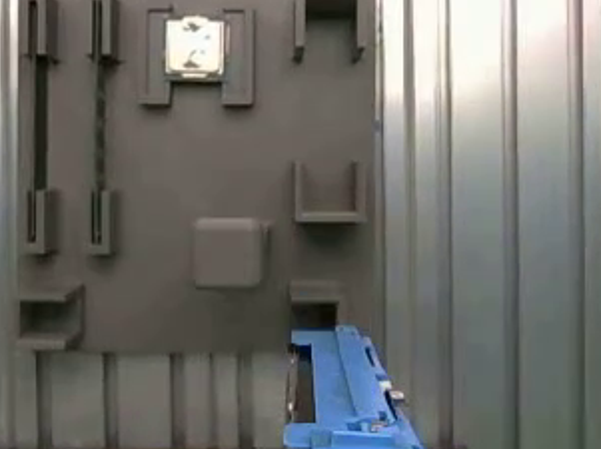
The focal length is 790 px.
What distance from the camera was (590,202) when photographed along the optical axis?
0.464 meters

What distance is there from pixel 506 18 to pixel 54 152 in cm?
27.4

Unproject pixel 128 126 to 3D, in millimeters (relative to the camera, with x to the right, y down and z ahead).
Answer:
(-98, -56, 450)

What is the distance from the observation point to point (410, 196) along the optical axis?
46.3 centimetres

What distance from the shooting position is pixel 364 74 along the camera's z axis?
0.453 meters

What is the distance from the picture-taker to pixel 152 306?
0.457 meters

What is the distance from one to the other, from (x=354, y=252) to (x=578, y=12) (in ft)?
0.635

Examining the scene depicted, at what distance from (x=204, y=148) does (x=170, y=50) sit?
58mm

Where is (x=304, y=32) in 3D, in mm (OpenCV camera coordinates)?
(2, -104, 426)

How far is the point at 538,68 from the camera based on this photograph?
46.0 cm

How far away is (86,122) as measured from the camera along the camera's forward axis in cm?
45.0

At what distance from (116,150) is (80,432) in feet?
0.544

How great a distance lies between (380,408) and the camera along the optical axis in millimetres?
163

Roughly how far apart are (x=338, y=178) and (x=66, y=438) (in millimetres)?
219

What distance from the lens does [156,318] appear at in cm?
45.8

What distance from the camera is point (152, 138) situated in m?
0.450

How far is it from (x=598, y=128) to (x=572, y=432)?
181mm

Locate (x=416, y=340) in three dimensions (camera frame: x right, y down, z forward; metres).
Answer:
(0.068, 0.068, 0.467)
